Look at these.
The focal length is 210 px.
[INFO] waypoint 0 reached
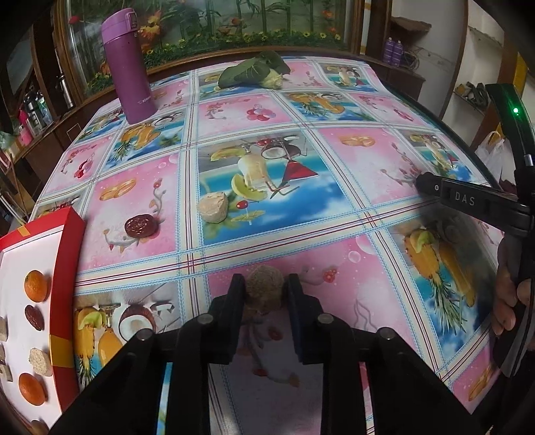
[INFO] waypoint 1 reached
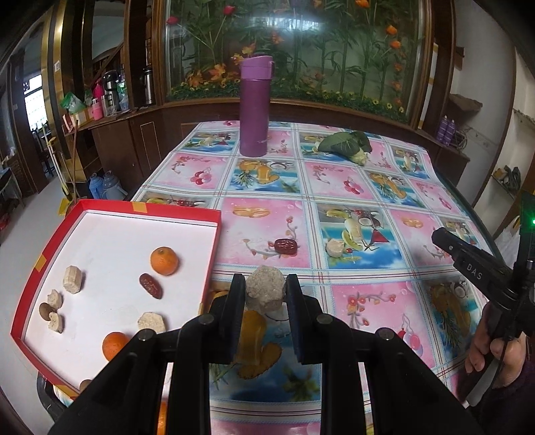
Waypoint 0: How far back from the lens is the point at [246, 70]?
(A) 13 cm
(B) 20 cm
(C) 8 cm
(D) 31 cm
D

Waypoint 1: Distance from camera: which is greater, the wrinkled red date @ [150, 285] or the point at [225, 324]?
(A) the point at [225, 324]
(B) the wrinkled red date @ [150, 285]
B

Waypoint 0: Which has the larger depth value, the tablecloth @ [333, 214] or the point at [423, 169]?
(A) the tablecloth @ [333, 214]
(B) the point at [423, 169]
B

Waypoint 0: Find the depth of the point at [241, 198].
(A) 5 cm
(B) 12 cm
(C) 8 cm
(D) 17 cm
D

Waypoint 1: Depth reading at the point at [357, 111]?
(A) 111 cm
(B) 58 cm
A

